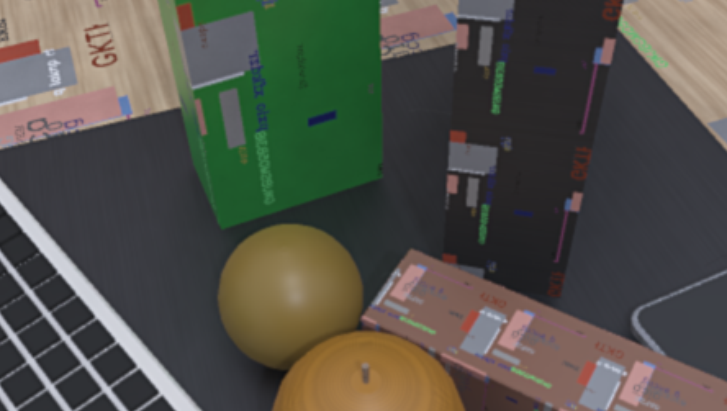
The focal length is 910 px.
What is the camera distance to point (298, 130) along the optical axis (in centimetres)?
46.5

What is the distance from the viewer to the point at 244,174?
1.546 feet

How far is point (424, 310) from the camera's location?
1.337 feet

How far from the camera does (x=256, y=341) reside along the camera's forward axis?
394mm

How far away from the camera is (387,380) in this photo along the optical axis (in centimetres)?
34.4

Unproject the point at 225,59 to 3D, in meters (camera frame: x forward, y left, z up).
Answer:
(0.416, 0.064, 0.067)

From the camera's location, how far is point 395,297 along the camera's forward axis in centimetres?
41.3

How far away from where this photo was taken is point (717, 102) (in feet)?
1.827

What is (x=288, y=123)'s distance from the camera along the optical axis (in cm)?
46.0

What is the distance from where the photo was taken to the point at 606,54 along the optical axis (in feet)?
1.144
